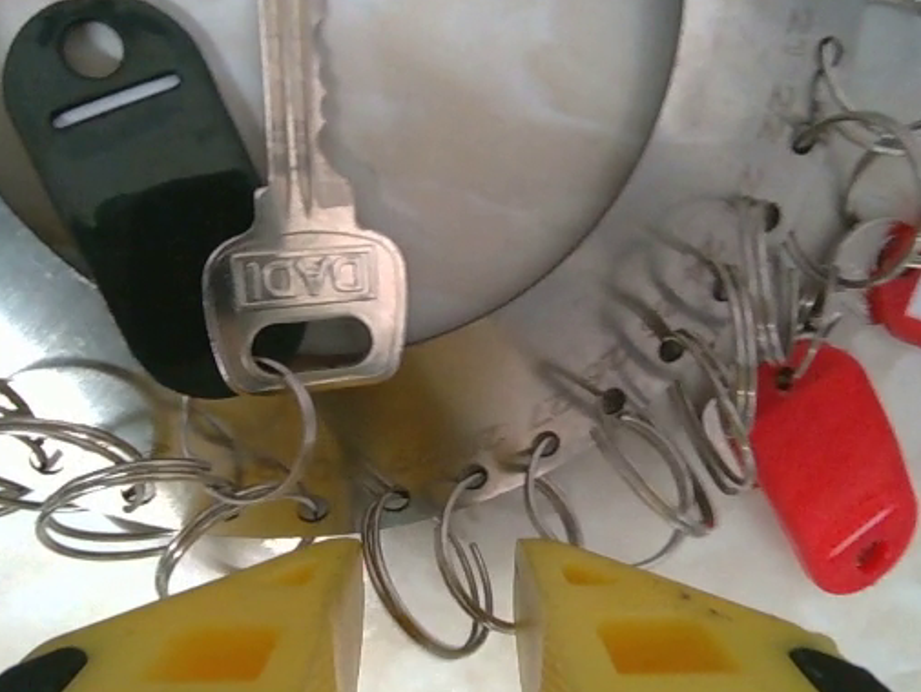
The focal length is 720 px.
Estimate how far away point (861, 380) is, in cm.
10.7
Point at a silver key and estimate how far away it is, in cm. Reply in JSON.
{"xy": [300, 258], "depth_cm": 8.8}
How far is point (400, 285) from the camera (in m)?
0.092
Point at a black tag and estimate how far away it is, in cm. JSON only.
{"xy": [144, 203], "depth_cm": 8.2}
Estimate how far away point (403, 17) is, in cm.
8.8
